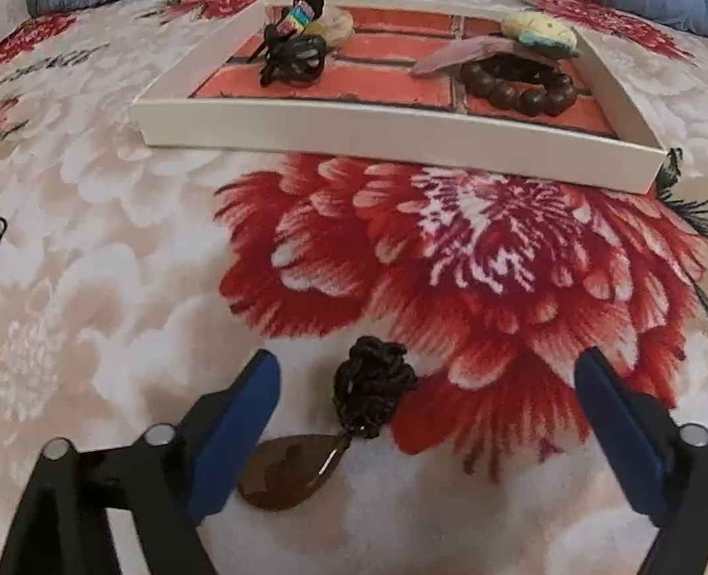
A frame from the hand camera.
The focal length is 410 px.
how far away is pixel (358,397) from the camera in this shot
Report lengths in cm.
It's about 12.9 centimetres away.
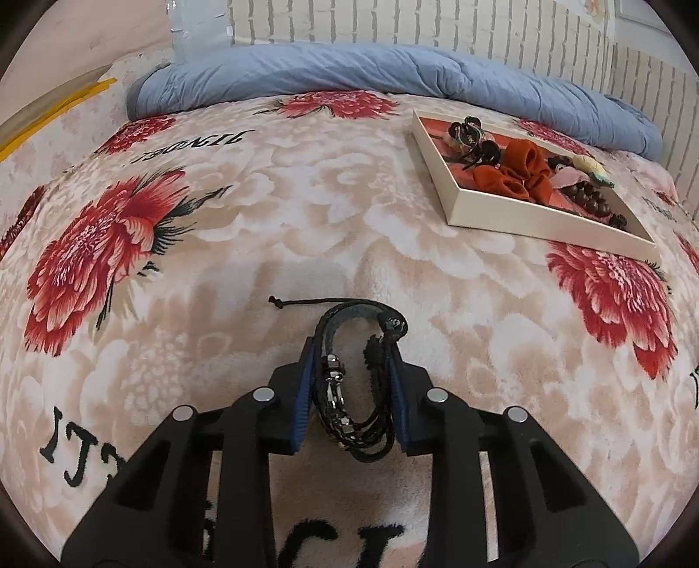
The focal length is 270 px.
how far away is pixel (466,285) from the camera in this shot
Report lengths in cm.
It's about 15.9 centimetres away.
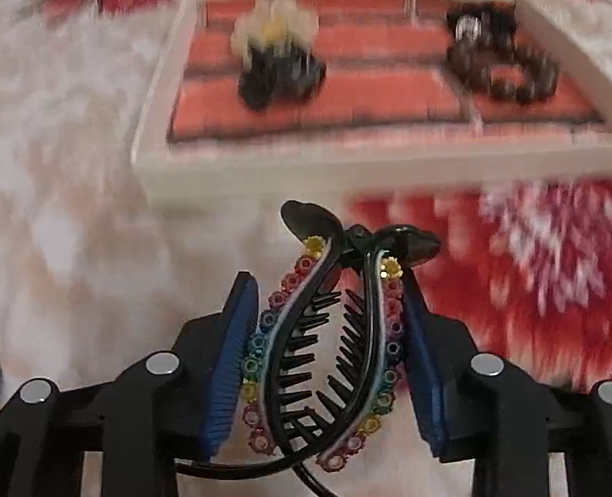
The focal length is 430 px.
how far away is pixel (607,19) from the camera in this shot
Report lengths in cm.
It's about 37.5 centimetres away.
